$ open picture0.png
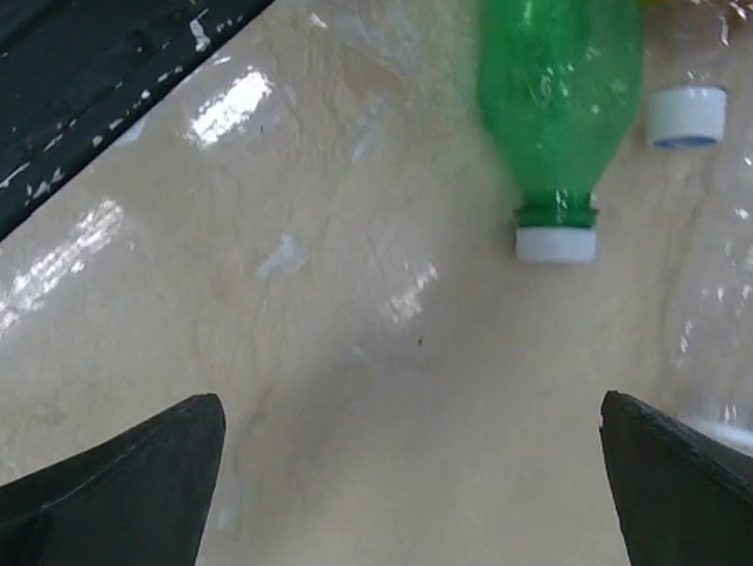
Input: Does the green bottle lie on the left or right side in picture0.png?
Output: Right
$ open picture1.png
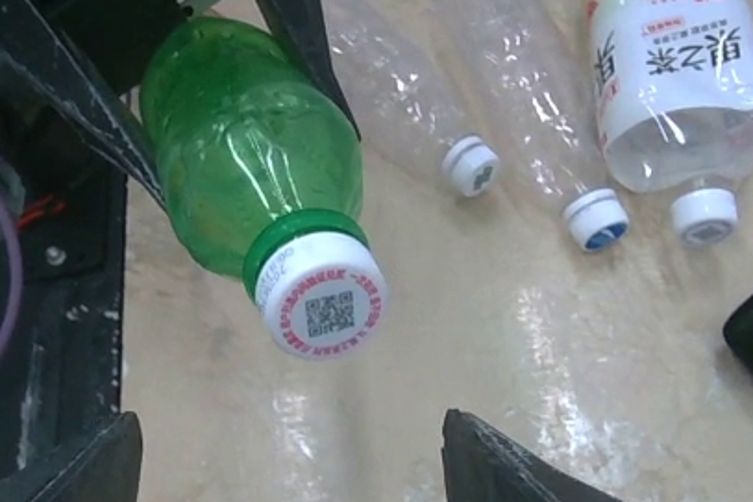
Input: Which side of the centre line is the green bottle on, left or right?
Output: Left
